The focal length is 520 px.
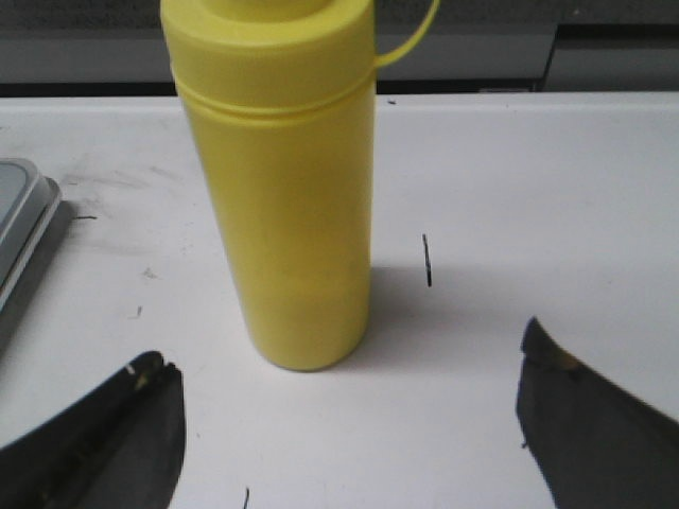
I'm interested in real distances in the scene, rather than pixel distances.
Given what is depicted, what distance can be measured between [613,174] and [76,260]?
0.332 meters

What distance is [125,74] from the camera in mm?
403

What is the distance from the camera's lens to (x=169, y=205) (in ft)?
1.082

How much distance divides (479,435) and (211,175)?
157 millimetres

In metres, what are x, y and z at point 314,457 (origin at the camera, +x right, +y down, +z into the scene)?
(-0.009, 0.091, 0.223)

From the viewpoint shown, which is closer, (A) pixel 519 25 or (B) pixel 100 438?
(B) pixel 100 438

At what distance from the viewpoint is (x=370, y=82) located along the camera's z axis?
15.8 centimetres

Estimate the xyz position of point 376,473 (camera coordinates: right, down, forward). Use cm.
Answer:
(1.7, 9.6, 21.8)

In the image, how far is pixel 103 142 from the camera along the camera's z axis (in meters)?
0.373

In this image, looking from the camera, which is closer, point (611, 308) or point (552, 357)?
point (552, 357)

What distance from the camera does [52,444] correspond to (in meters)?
0.077

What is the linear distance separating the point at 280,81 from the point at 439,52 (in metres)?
0.284

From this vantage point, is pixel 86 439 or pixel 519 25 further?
pixel 519 25

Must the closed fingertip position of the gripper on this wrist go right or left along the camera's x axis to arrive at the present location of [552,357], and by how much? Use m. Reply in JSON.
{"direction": "right", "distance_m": 0.039}

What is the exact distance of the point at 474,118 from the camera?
1.252 feet

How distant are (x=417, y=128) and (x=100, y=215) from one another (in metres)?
0.220

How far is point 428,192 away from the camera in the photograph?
0.332 m

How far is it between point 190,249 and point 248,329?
77 mm

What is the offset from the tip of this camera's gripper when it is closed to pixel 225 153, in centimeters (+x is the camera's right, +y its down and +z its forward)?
(-3.6, -5.9, 4.0)

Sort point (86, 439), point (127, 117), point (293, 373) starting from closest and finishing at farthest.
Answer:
point (86, 439)
point (293, 373)
point (127, 117)

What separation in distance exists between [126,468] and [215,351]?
170mm

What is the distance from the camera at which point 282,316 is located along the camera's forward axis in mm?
219

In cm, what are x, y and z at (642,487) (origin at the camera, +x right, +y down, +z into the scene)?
(4.1, 3.3, 7.1)

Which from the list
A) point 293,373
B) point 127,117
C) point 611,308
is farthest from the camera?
point 127,117

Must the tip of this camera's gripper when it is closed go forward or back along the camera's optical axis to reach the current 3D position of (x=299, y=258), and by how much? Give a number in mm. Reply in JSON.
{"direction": "forward", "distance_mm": 72}

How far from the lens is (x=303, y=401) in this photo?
240 mm

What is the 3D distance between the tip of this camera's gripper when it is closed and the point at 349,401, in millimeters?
129
